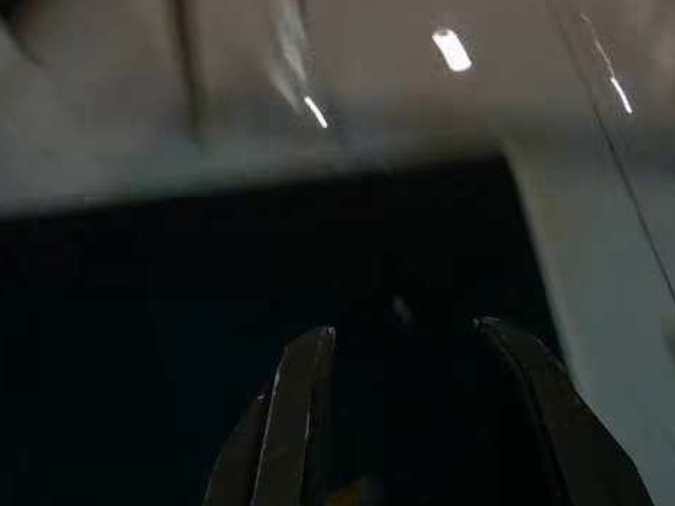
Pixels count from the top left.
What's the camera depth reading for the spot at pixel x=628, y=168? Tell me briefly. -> Approximately 1059 mm.
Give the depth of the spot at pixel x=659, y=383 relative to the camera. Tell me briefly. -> I'd estimate 823 mm.
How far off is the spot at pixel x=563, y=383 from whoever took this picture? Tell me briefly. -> The camera is 86 mm from the spot at pixel x=563, y=383.
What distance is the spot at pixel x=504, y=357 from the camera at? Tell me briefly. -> Depth: 92 mm.
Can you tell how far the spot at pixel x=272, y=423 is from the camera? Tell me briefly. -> It's about 81 mm away.
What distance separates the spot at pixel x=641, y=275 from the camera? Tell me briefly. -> 925 mm.
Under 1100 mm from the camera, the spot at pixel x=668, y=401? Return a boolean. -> true
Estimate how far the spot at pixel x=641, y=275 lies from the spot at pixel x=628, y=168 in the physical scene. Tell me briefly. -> About 238 mm apart.
